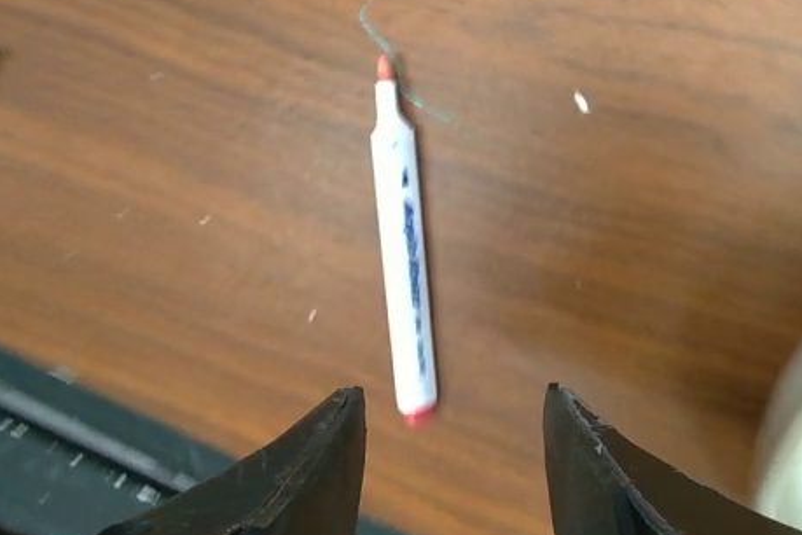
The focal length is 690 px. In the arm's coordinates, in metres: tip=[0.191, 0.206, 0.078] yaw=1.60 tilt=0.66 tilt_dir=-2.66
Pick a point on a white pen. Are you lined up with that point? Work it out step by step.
White pen: pixel (392, 142)
Where the gripper would land if it went straight down: (523, 319)
Gap right in the picture ≈ -0.038 m
Gap up in the picture ≈ 0.052 m
Picture right, in the arm's axes = (cos(yaw), sin(yaw)) = (cos(1.60), sin(1.60)) = (-0.029, 1.000)
Picture up, in the arm's axes = (-sin(yaw), cos(yaw)) = (-1.000, -0.029)
Move = gap right × picture right + gap up × picture up = -0.038 × (-0.029, 1.000) + 0.052 × (-1.000, -0.029) = (-0.051, -0.040) m
New position = tip + move = (0.191, 0.206) + (-0.051, -0.040) = (0.140, 0.166) m
Distance to move = √((-0.051)² + (-0.040)²) = 0.065 m
Lined up (within 0.02 m)? 0.065 ≥ 0.02, so no
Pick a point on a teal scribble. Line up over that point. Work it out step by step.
Teal scribble: pixel (383, 42)
Where the gripper would land if it went straight down: (523, 319)
Gap right in the picture ≈ -0.043 m
Gap up in the picture ≈ 0.080 m
Picture right, in the arm's axes = (cos(yaw), sin(yaw)) = (cos(1.60), sin(1.60)) = (-0.029, 1.000)
Picture up, in the arm's axes = (-sin(yaw), cos(yaw)) = (-1.000, -0.029)
Move = gap right × picture right + gap up × picture up = -0.043 × (-0.029, 1.000) + 0.080 × (-1.000, -0.029) = (-0.079, -0.045) m
New position = tip + move = (0.191, 0.206) + (-0.079, -0.045) = (0.112, 0.161) m
Distance to move = √((-0.079)² + (-0.045)²) = 0.091 m
Lined up to begin with (within 0.02 m)? 0.091 ≥ 0.02, so no
